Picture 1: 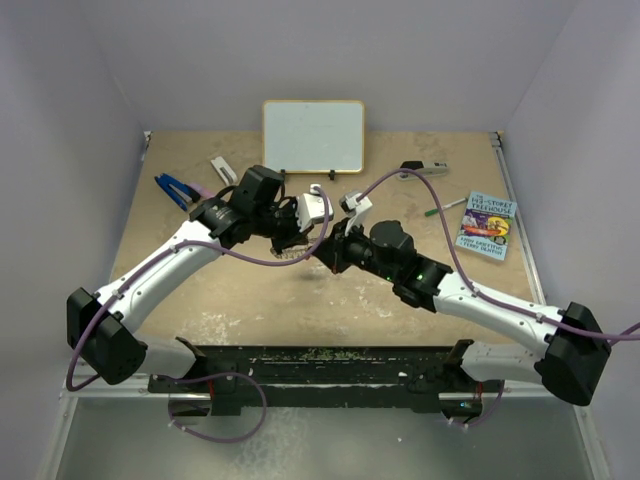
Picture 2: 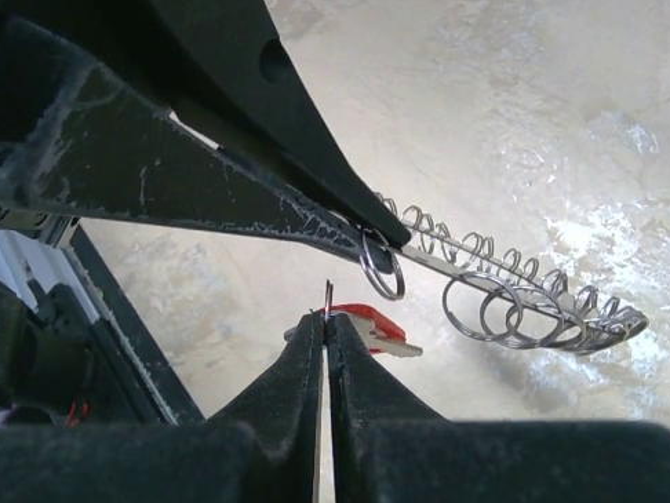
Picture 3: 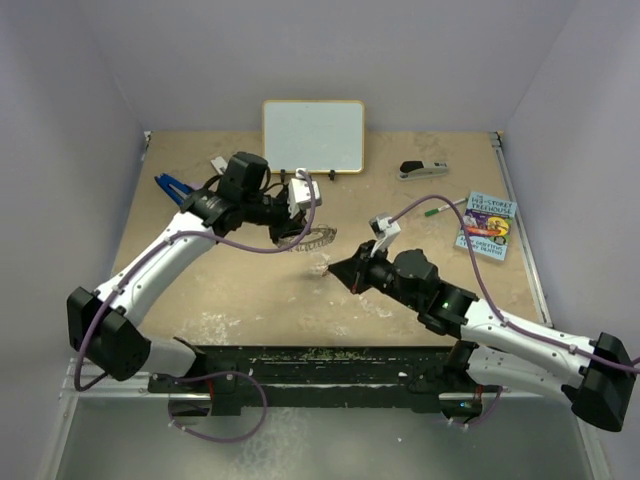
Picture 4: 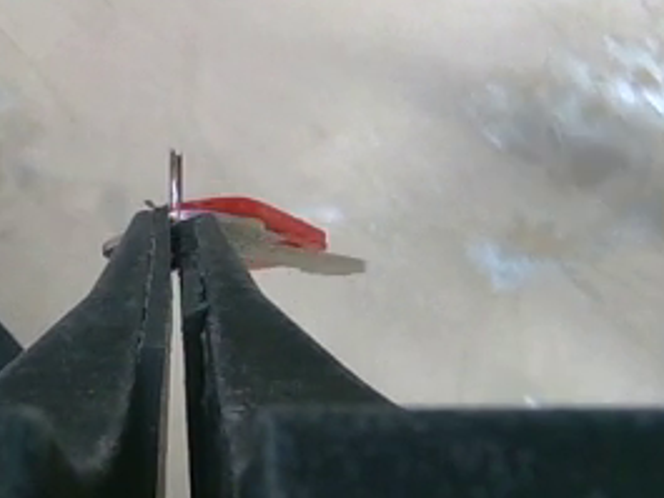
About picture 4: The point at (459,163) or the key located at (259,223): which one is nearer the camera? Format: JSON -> {"answer": "key located at (259,223)"}
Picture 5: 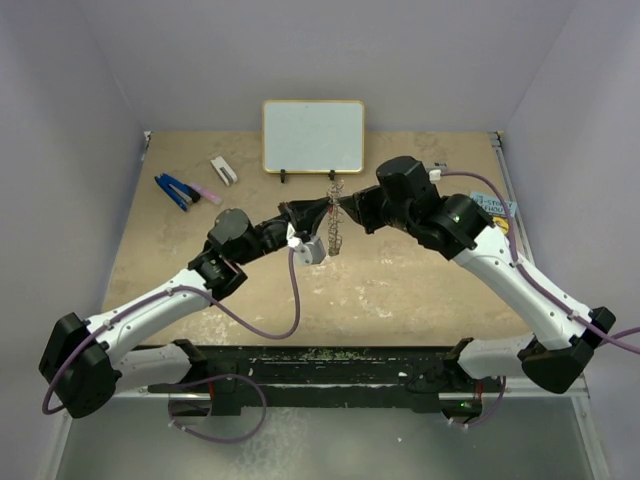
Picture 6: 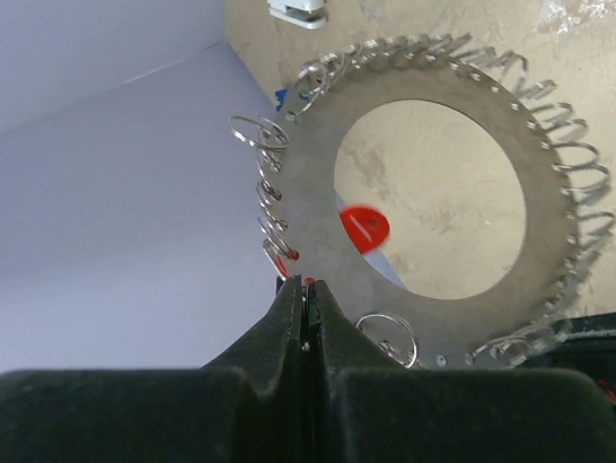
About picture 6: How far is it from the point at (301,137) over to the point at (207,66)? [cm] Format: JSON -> {"answer_cm": 78.8}
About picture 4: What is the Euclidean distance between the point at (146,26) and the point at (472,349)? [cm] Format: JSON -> {"answer_cm": 20.0}
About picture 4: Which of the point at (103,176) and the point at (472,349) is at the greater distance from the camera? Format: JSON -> {"answer": "point at (103,176)"}
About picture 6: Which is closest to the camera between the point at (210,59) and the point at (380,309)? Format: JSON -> {"answer": "point at (380,309)"}
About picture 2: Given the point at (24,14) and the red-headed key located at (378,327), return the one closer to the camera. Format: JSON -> {"answer": "point at (24,14)"}
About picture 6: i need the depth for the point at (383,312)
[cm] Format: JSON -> {"answer_cm": 14.8}
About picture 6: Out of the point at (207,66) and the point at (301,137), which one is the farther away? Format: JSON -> {"answer": "point at (207,66)"}
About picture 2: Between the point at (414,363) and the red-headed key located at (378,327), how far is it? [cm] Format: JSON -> {"answer_cm": 19.5}
